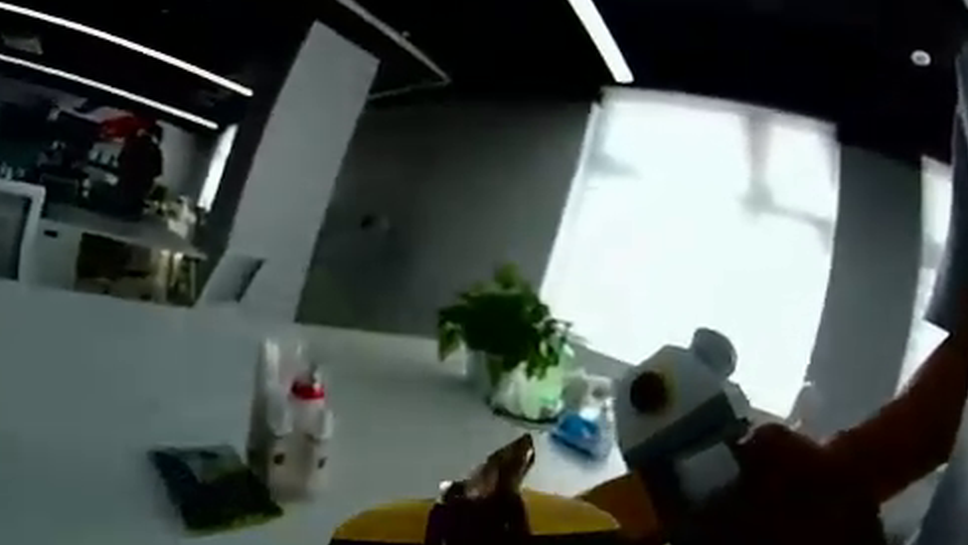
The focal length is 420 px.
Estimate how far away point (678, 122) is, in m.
2.400
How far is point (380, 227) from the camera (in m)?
3.557
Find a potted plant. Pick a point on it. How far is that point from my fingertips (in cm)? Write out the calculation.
Where the fingertips would meet: pixel (462, 465), depth ≈ 12.4 cm
Potted plant: pixel (509, 333), depth ≈ 118.9 cm
Forward = object depth - fingertip depth = 118.9 - 12.4 = 106.5 cm
Right of the fingertips ≈ 11.3 cm
Down from the fingertips ≈ 3.5 cm
Straight-line distance = √(forward² + right² + down²) = √(106.5² + 11.3² + 3.5²) = 107.2 cm
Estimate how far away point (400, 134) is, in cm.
366.5
